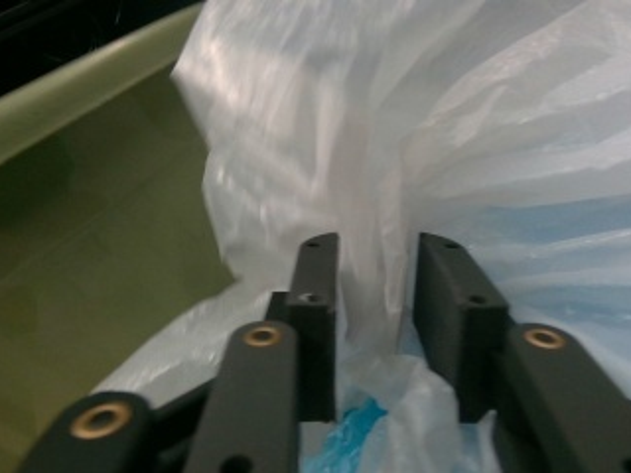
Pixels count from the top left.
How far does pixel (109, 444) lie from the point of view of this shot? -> 5.0cm
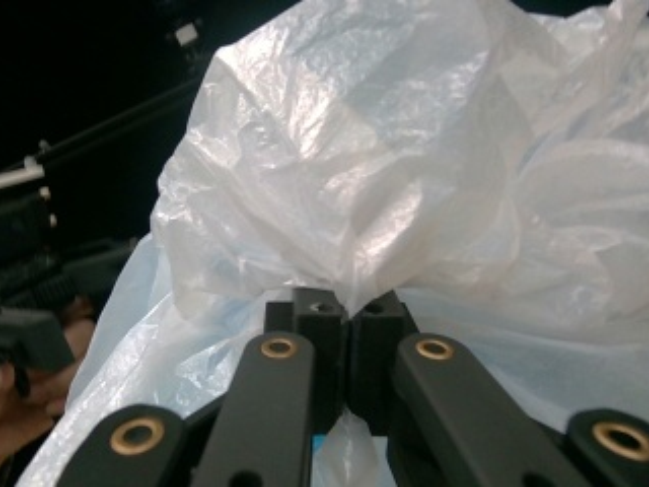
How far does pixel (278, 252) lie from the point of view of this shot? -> 10.5cm
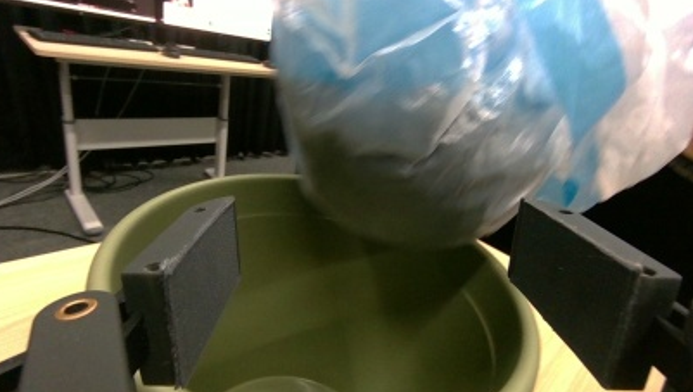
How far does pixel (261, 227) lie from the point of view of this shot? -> 28.6cm
